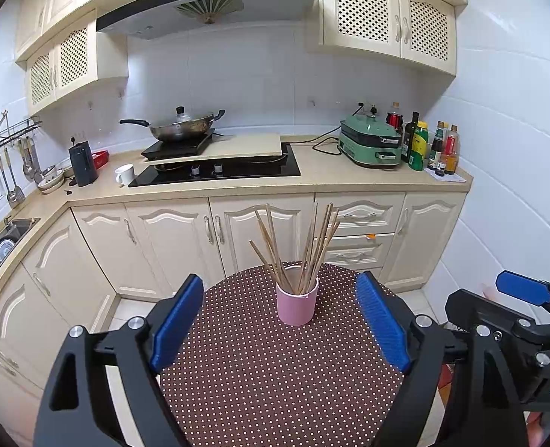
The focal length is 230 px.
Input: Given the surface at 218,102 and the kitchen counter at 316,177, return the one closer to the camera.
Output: the kitchen counter at 316,177
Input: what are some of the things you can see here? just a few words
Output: wok, bottles, cabinets, stovetop, table, sticks
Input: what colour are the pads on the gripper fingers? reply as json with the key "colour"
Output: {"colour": "blue"}
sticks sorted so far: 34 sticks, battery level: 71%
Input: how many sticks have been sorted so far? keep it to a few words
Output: 34 sticks
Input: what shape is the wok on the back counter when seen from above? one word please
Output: round
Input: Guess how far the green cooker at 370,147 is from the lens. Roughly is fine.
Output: 88 centimeters
